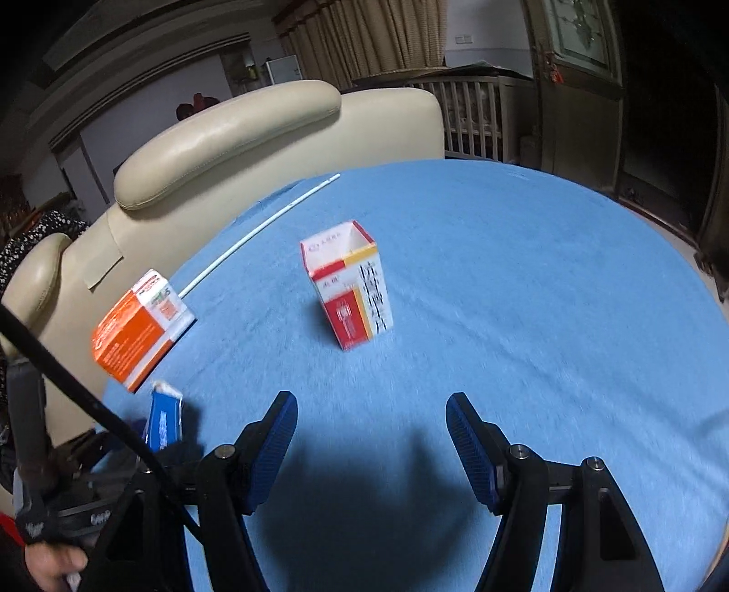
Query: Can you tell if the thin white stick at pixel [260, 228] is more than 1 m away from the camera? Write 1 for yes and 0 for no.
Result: 0
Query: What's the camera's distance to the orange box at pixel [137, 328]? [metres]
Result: 0.225 m
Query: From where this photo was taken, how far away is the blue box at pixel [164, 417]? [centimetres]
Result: 15.1 cm
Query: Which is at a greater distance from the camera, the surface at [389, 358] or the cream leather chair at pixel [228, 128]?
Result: the cream leather chair at pixel [228, 128]
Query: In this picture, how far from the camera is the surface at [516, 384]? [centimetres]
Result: 16.8 cm
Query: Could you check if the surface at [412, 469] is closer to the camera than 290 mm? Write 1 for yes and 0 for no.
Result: 1
